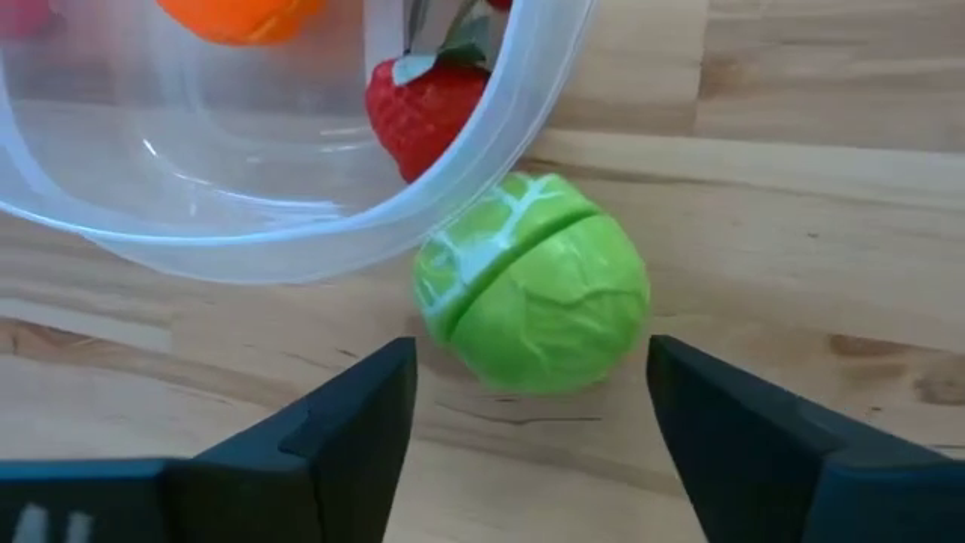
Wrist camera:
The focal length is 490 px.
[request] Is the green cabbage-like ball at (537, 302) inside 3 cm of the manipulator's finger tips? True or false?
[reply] true
